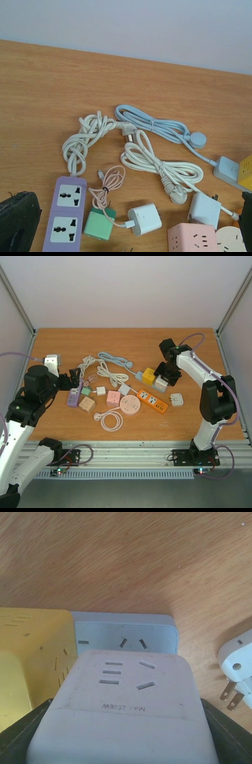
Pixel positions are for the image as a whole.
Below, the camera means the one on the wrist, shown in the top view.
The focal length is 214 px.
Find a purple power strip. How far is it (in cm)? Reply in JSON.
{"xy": [64, 215], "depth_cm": 31.5}
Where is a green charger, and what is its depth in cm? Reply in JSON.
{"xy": [98, 227], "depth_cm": 32.2}
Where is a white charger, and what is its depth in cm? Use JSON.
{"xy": [145, 219], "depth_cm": 34.2}
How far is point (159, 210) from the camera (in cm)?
38.9
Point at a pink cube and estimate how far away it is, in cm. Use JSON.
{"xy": [194, 243], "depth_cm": 31.3}
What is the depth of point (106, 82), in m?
0.545
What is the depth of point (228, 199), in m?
0.440
